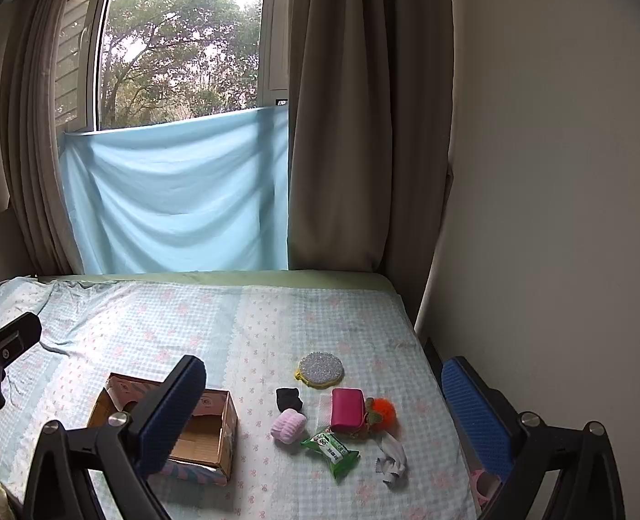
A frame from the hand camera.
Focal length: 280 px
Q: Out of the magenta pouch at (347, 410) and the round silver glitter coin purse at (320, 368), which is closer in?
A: The magenta pouch.
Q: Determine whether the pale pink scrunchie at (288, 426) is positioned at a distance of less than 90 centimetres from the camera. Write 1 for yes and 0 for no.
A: 1
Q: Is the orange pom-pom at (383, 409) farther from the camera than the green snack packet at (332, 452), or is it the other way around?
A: The orange pom-pom.
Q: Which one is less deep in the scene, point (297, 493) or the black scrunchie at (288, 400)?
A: Point (297, 493).
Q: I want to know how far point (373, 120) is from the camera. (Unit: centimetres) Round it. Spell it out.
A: Eighty-two centimetres.
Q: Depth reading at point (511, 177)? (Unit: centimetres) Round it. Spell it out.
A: Fifty-six centimetres.
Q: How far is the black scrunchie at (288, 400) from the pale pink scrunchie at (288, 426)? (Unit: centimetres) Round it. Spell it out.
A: Seven centimetres.
